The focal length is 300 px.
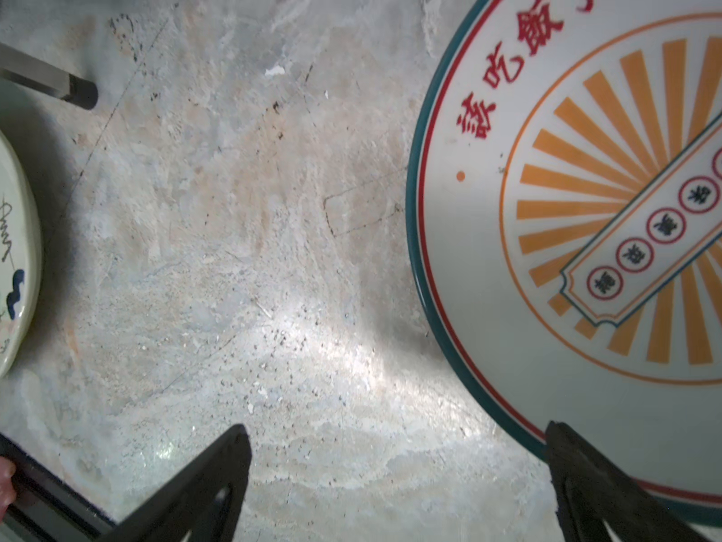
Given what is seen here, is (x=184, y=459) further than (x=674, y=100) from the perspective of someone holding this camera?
Yes

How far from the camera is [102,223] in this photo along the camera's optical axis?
21.1 centimetres

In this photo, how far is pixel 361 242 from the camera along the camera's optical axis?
15.0 centimetres

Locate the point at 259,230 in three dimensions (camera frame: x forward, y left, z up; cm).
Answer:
(17.0, 5.3, 2.0)

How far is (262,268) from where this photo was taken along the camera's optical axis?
171mm

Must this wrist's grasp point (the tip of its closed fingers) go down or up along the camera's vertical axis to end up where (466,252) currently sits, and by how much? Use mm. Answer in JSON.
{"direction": "up", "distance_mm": 57}

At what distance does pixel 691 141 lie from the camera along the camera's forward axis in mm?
99

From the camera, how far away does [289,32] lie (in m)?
0.156

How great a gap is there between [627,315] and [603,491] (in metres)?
0.076

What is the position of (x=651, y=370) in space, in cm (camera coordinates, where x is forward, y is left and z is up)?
(10.8, -11.5, -3.7)

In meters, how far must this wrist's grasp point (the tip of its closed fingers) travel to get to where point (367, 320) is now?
0.064

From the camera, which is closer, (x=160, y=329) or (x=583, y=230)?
(x=583, y=230)

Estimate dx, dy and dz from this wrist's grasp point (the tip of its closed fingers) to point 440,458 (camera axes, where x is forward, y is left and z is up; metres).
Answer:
(0.049, -0.028, -0.034)

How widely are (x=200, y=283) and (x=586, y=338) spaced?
198 mm

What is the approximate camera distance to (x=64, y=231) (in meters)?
0.223

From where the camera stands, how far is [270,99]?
0.533ft

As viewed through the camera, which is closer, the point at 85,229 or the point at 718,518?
the point at 718,518

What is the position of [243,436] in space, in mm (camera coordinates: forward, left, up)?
(97, 34, -47)

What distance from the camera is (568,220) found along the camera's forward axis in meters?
0.116

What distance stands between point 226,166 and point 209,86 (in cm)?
4.2

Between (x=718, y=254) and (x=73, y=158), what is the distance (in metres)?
0.339

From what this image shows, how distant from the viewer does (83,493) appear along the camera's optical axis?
235 millimetres

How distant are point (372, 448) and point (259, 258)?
0.359ft

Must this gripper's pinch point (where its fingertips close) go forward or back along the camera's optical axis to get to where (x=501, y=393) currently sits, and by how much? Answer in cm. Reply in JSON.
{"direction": "forward", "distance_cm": 2.0}

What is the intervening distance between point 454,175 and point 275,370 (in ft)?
0.432
